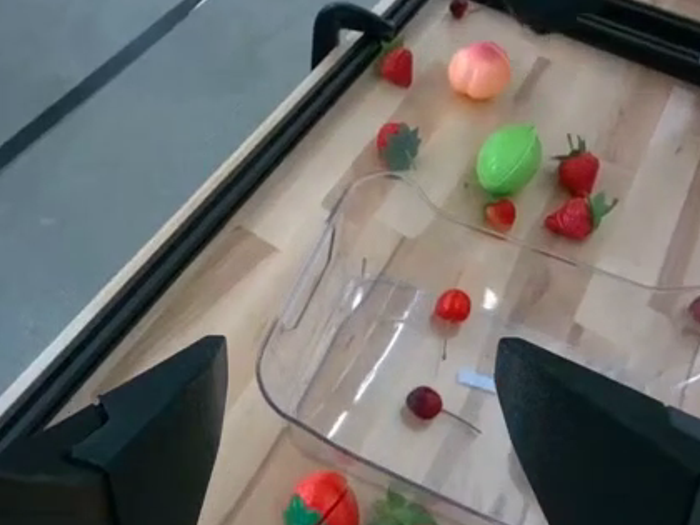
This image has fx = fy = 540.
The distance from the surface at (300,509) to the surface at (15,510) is 11.5 inches.
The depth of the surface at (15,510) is 1.6 inches.
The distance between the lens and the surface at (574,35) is 23.3 inches.
